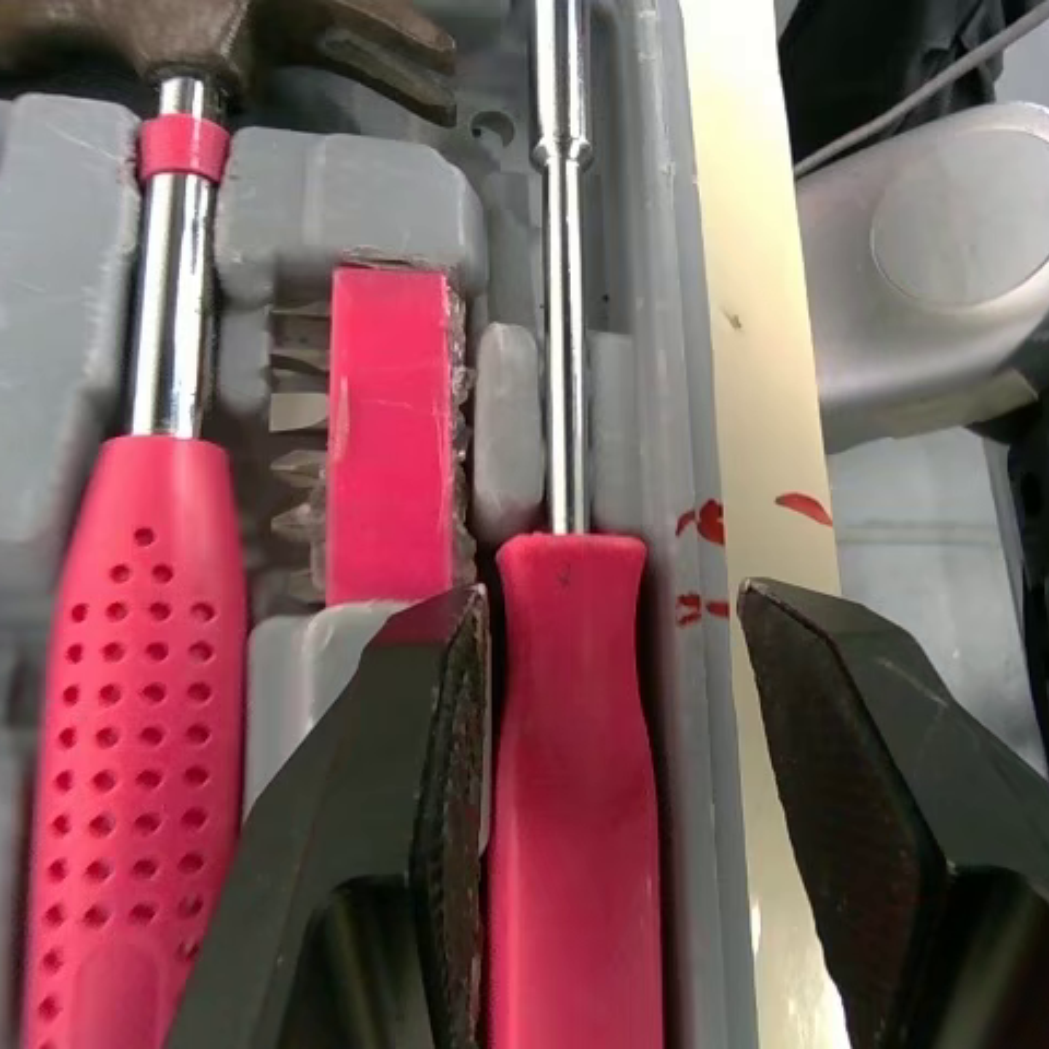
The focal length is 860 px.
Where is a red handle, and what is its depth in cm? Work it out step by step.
Location: (145, 678)
Endpoints: (43, 738), (239, 754)
Size in pixels = √((239 - 43)² + (754 - 738)²) = 197 px
Physical size ≈ 2.1 cm
Depth = focal length · physical size / size in pixels = 860 · 2.1 / 197 = 9.2 cm
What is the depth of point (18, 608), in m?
0.106
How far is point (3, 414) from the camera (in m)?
0.103
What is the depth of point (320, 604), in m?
0.109
